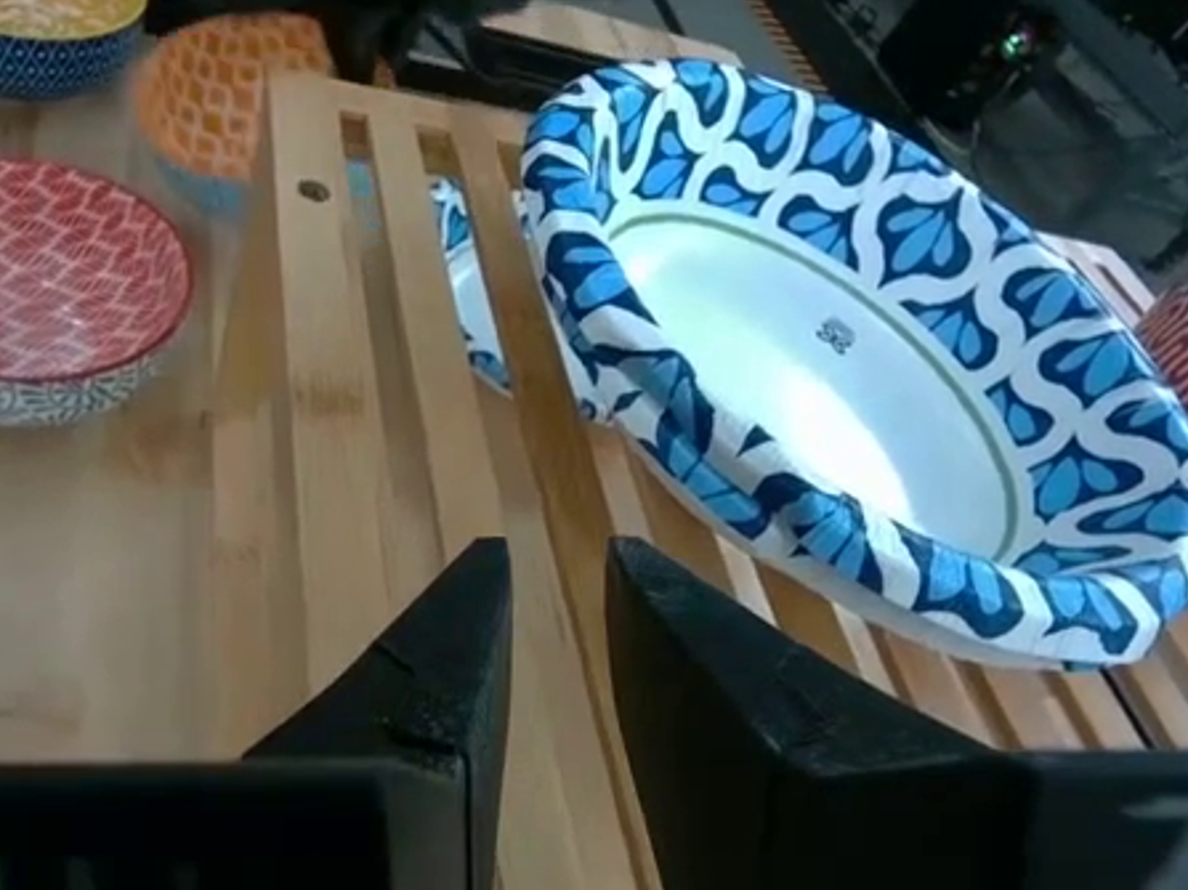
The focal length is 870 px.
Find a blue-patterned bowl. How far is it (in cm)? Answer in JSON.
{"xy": [878, 383], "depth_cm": 25.8}
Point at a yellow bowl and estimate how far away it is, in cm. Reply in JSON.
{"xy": [75, 3], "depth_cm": 46.6}
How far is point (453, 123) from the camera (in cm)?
27.7
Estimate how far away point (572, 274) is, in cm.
16.7
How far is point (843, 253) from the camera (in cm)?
27.6
